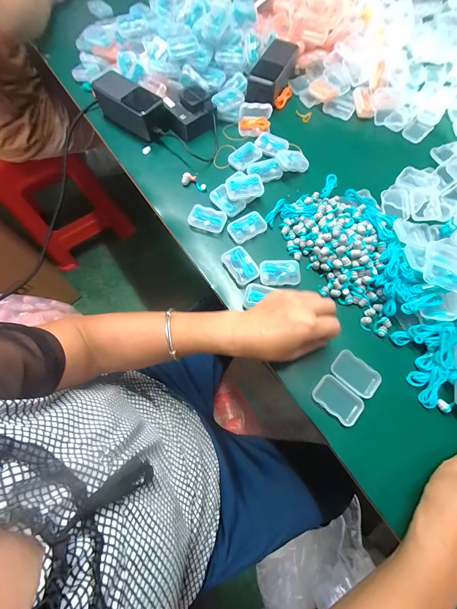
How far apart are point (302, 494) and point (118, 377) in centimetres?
36.2

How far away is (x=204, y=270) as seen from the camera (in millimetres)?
367

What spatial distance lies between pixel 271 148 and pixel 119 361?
40.9 cm

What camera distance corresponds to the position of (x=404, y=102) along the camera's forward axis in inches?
18.08

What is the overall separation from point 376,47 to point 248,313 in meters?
0.621

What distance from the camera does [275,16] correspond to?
1.693 feet

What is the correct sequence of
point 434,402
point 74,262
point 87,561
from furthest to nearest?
point 74,262, point 434,402, point 87,561

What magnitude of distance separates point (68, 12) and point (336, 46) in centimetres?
59.9

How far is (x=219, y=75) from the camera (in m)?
0.457

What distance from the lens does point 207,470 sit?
364mm

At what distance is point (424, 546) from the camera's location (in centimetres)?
22.7

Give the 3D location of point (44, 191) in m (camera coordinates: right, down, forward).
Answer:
(-0.827, -0.509, 1.133)

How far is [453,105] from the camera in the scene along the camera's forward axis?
0.467 m

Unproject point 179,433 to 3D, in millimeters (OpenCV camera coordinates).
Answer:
(-68, 181, 352)

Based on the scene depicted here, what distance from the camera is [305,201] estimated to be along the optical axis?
0.388 metres

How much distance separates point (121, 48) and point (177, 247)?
33.96 inches

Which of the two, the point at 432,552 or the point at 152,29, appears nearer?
the point at 432,552

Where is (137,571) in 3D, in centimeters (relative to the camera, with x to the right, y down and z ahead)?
(-7.5, 22.1, 20.8)

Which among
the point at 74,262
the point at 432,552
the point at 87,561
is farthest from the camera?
the point at 74,262

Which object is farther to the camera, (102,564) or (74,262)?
(74,262)

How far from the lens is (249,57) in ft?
1.506

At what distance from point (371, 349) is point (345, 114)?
0.436 m

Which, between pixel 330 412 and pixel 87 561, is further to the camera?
pixel 330 412
